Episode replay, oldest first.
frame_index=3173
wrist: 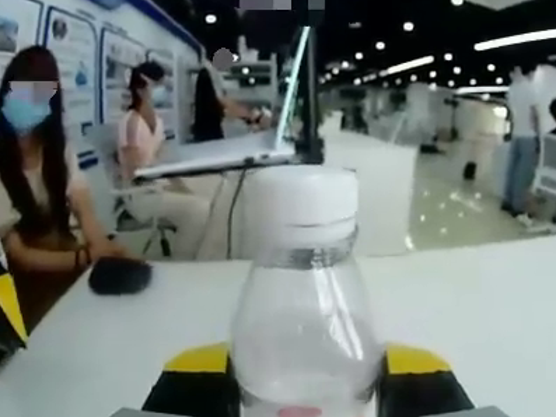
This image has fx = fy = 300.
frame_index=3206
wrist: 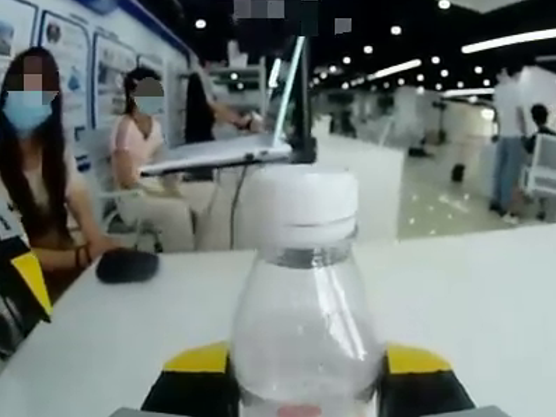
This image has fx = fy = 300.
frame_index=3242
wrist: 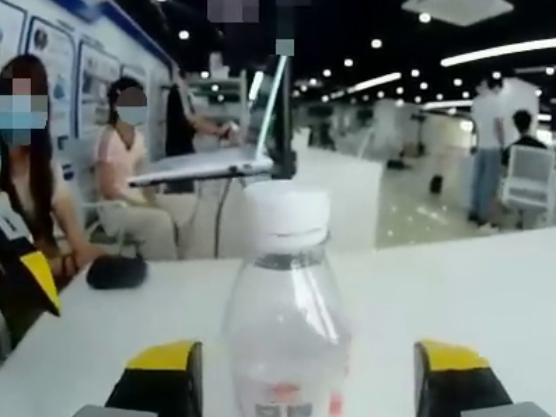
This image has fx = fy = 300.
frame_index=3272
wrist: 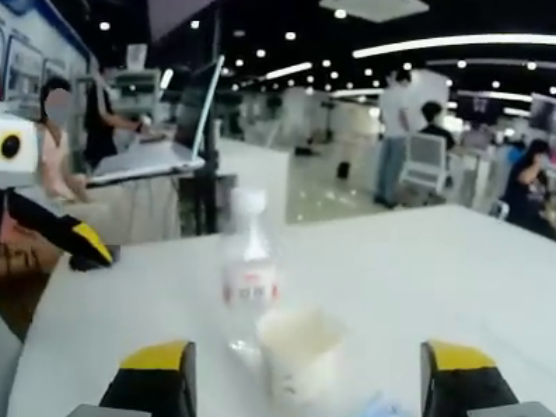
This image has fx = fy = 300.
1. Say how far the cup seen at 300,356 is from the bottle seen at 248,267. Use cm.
12.2cm
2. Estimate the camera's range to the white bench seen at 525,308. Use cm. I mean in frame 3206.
24.3cm
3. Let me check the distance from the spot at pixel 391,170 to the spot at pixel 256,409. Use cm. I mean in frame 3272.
353.9cm
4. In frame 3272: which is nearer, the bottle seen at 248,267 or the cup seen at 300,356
The cup
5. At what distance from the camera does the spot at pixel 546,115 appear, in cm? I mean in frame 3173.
199.0cm
